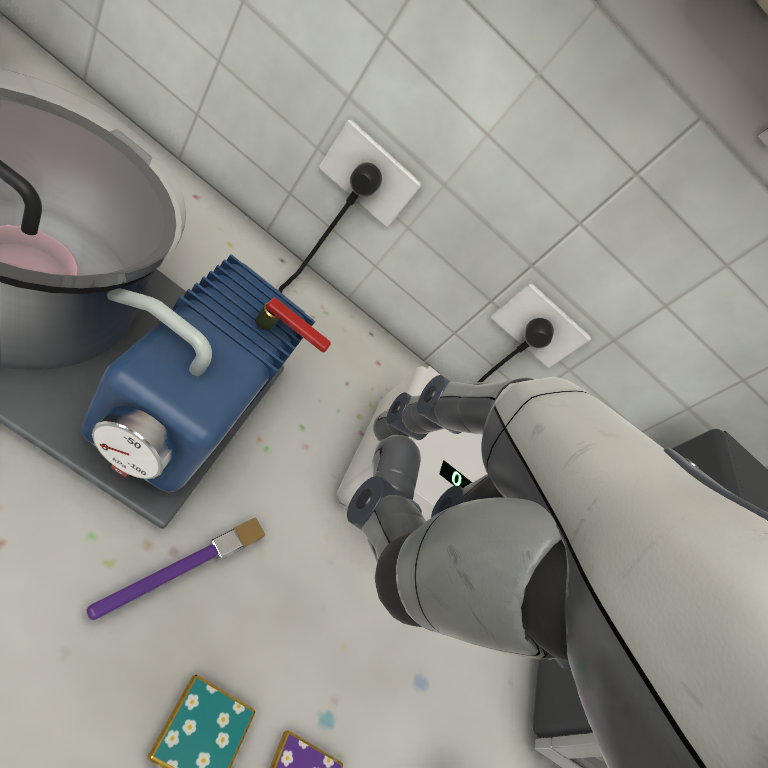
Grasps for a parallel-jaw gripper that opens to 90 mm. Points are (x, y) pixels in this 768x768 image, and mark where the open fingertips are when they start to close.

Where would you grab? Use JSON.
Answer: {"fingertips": [[175, 548], [192, 584]]}

